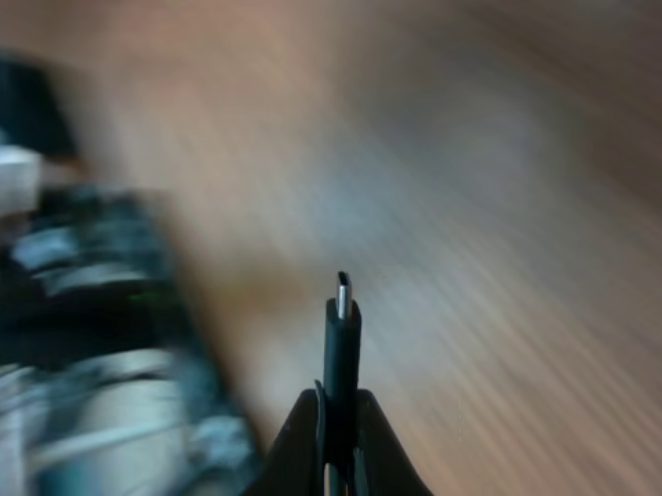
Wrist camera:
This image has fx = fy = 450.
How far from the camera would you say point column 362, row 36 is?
0.252 metres.

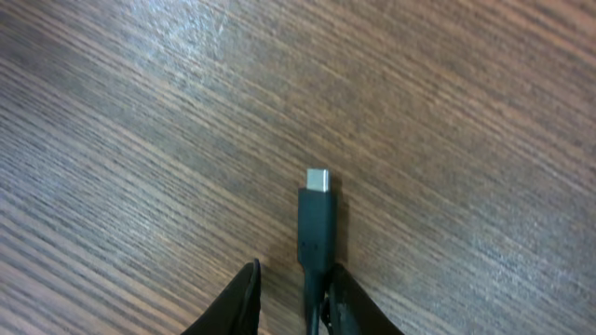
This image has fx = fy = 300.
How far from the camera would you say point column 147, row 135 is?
0.099 metres.

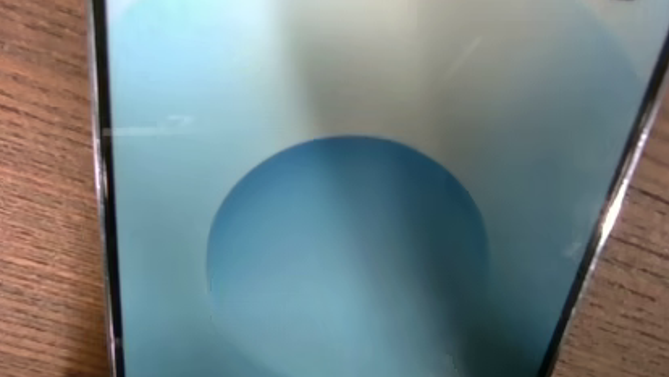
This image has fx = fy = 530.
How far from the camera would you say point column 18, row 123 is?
0.074 metres.

